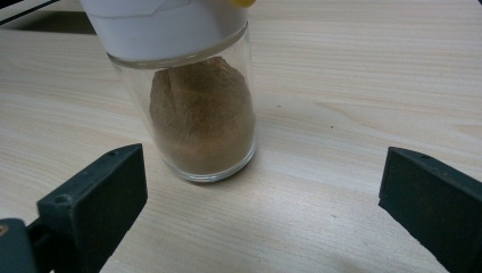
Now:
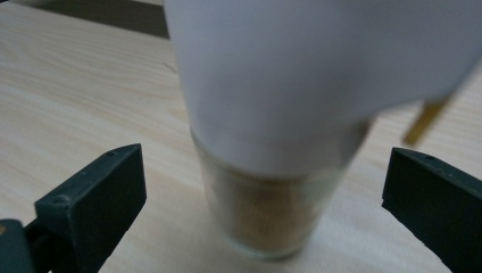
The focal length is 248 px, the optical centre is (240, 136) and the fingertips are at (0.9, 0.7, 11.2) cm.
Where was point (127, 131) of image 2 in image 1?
[98, 110]
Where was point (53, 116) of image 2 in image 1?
[34, 110]
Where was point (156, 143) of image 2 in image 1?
[122, 116]
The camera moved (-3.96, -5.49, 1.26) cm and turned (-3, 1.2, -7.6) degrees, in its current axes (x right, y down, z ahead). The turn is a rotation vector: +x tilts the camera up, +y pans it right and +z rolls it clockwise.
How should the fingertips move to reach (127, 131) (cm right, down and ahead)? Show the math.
Same point in image 1: (98, 110)
Lens distortion: small
Corrected for the turn = (98, 110) rotated by (3, -1.2, 7.6) degrees = (95, 77)
Shift in y = 77 - 131 = -54 px
Pixels from centre = 77 - 136 = -59 px
Depth = (focal length * move down - pixels from centre * move ahead) / shift = (248 * (-5.49) - (-59) * 1.26) / (-54) = (-1361.52 - (-74.34)) / (-54) = -1287.18 / (-54) = 23.8 cm
Right of the camera = (x - centre x) * depth / focal length = (127 - 240) * 23.8 / 248 = -10.8 cm
Down from the camera = (y - centre y) * depth / focal length = (131 - 136) * 23.8 / 248 = -0.5 cm
From the fingertips = (right, down, depth) - fingertips = (-10.8, -0.5, 23.8) - (0.9, 0.7, 11.2) = (-11.7, -1.2, 12.6) cm
Between the fingers? no
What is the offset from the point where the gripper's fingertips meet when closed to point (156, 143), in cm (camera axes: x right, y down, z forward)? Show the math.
Same point in image 1: (122, 116)
Lens distortion: small
Corrected for the turn = (122, 116) rotated by (3, -1.2, 7.6) degrees = (119, 87)
Shift in y = 87 - 143 = -56 px
Pixels from centre = 87 - 136 = -49 px
Depth = (focal length * move down - pixels from centre * move ahead) / shift = (248 * (-5.49) - (-49) * 1.26) / (-56) = (-1361.52 - (-61.74)) / (-56) = -1299.78 / (-56) = 23.2 cm
Right of the camera = (x - centre x) * depth / focal length = (156 - 240) * 23.2 / 248 = -7.9 cm
Down from the camera = (y - centre y) * depth / focal length = (143 - 136) * 23.2 / 248 = 0.7 cm
From the fingertips = (right, down, depth) - fingertips = (-7.9, 0.7, 23.2) - (0.9, 0.7, 11.2) = (-8.8, 0.0, 12.0) cm
Between the fingers? no
